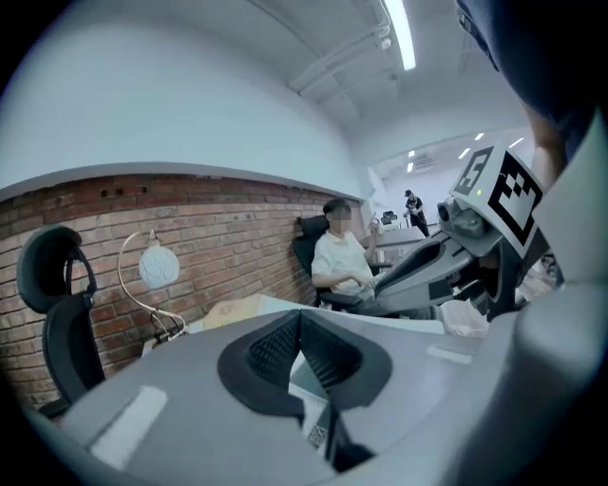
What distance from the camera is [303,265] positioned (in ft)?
3.304

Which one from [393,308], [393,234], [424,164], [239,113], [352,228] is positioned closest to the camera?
[393,308]

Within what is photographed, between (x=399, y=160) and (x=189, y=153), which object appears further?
(x=399, y=160)

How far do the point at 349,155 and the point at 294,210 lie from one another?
2239 mm

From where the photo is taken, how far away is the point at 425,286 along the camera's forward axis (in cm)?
9.6

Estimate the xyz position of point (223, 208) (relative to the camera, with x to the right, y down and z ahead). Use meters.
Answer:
(-0.418, -0.170, 0.724)

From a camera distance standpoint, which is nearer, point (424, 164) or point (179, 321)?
point (179, 321)

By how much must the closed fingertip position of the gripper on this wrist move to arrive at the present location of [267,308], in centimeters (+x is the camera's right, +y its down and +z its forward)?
(-14.7, 24.3, 46.2)

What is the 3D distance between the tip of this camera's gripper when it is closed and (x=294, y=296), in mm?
971

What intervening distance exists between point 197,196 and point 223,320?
0.590m

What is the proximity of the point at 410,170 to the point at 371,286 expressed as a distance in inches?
234.61

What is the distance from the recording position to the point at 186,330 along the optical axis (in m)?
0.415

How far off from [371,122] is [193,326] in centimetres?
392.8

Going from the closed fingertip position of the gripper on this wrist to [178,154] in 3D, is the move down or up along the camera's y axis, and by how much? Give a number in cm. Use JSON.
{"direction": "up", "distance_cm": 41.7}

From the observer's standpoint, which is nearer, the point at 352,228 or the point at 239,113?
the point at 239,113

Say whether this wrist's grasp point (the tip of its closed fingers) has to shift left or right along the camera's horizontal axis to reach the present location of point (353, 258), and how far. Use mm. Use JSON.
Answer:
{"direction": "right", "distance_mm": 379}

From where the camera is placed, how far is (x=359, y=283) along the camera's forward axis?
0.873 m

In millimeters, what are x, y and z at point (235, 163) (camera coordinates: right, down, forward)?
(-338, -397, 662)

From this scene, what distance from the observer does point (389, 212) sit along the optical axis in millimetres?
3786

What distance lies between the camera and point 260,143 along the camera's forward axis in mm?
817

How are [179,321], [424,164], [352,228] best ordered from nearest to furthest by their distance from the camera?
1. [179,321]
2. [352,228]
3. [424,164]

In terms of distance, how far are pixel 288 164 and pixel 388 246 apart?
120.1cm

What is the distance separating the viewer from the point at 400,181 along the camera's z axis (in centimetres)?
468.7

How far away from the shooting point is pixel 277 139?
3.135 ft

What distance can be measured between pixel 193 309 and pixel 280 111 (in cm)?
161.4

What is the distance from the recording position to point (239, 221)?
789 millimetres

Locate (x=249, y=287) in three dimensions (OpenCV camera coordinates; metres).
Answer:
(-0.286, 0.273, 0.765)
